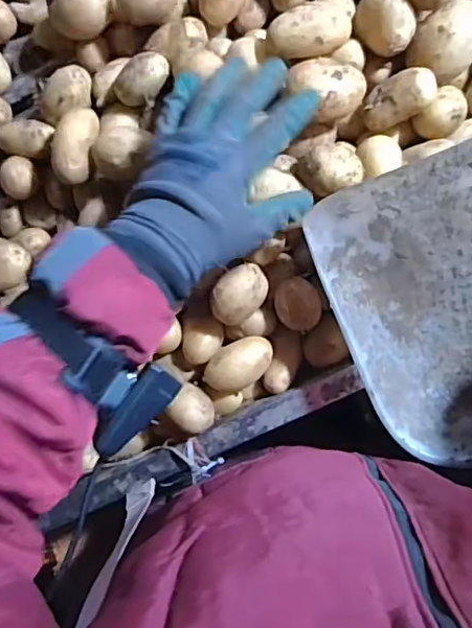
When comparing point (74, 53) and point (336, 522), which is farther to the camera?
point (74, 53)

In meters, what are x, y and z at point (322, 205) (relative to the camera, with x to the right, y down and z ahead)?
(0.069, -0.085, 0.464)

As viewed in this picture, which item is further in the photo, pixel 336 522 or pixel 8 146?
pixel 8 146

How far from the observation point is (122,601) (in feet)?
0.855

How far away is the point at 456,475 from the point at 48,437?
32.0cm

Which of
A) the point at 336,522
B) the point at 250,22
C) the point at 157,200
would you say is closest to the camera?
the point at 336,522

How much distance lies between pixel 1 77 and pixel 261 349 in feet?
1.134

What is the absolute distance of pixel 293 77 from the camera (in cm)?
46.9

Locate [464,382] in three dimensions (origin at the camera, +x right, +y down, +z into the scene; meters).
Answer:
(0.201, 0.061, 0.512)

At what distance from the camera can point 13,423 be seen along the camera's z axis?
0.329m

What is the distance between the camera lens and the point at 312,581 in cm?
26.3

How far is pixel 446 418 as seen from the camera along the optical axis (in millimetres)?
499

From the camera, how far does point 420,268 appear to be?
48.6cm

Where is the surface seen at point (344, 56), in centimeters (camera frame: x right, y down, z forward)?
(9.0, -21.3, 49.2)

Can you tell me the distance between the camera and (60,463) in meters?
0.361

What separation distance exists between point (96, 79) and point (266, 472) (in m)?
0.370

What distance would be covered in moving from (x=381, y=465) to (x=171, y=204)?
25.6cm

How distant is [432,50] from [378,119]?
6.4 cm

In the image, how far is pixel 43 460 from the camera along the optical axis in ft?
1.138

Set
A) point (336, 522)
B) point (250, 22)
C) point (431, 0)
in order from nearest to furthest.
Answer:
point (336, 522)
point (431, 0)
point (250, 22)

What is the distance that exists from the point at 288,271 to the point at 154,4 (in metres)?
0.246

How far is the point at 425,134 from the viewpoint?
50.0 centimetres
